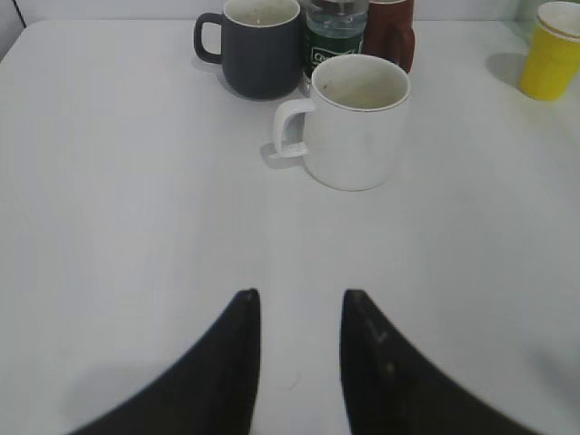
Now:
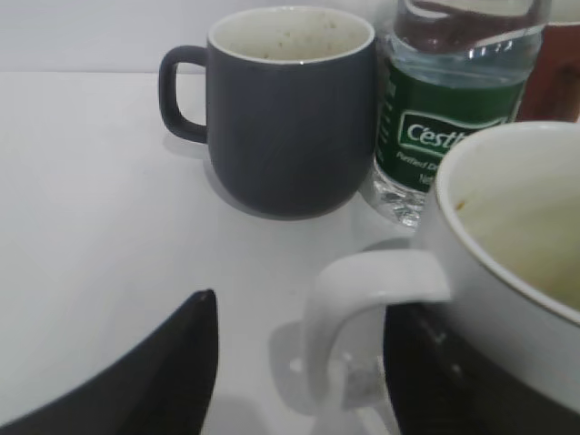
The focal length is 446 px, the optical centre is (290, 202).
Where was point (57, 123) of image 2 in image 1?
[127, 54]
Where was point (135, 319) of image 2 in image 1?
[202, 140]
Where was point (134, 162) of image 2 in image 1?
[179, 76]
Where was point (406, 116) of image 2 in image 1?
[313, 49]
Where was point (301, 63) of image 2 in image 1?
[267, 26]
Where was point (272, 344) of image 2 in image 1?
[260, 146]
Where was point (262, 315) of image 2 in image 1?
[255, 137]
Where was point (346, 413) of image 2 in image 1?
[289, 164]
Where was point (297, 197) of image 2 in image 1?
[267, 89]
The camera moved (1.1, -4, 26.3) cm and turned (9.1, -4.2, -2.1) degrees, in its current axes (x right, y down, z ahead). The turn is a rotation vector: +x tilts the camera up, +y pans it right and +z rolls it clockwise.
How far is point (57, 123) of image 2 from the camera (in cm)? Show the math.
In image 1: (127, 54)
Lens distortion: small
Without the rotation = (127, 54) rotated by (-9.1, 4.2, 2.1) degrees = (173, 127)
Parallax in x = 173 - 57 = 116 px
Pixels from centre = 173 - 290 = -117 px
Depth = (focal length * move right - pixels from centre * move ahead) / parallax = (446 * 1.1 - (-117) * 26.3) / 116 = (490.6 - (-3077.1)) / 116 = 3567.7 / 116 = 30.8 cm
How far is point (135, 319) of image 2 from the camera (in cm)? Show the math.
In image 1: (202, 140)
Lens distortion: small
Without the rotation = (202, 140) rotated by (-9.1, 4.2, 2.1) degrees = (237, 209)
Parallax in y = 209 - 319 = -110 px
Pixels from centre = 209 - 202 = 7 px
Depth = (focal length * move down - pixels from centre * move ahead) / parallax = (446 * (-4) - 7 * 26.3) / (-110) = (-1784 - 184.1) / (-110) = -1968.1 / (-110) = 17.9 cm
